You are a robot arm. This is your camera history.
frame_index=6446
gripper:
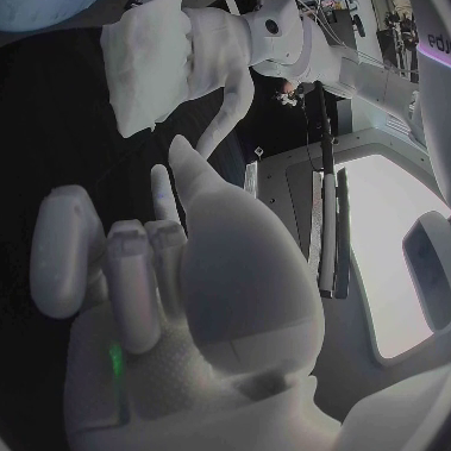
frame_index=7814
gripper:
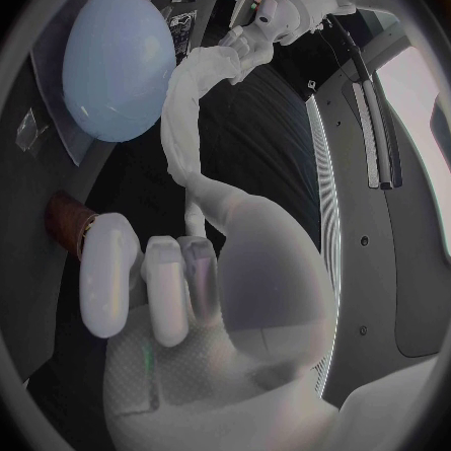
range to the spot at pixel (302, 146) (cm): 152.0
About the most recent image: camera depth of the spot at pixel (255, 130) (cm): 112.0
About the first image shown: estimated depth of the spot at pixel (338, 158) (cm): 211.7
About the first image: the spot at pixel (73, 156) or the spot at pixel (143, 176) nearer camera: spot at pixel (73, 156)
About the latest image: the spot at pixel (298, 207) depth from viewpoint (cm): 127.4
